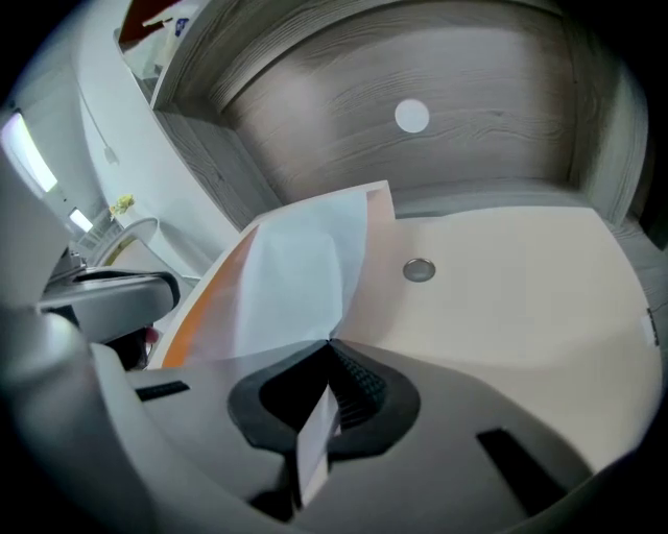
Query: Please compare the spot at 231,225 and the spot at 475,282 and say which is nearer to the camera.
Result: The spot at 475,282
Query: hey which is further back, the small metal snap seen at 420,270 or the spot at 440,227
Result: The spot at 440,227
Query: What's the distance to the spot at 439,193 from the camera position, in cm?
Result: Approximately 20.4 cm
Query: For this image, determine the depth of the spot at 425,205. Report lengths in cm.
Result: Approximately 19.5 cm
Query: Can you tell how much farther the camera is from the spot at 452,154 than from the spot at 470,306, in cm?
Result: Approximately 6.6 cm
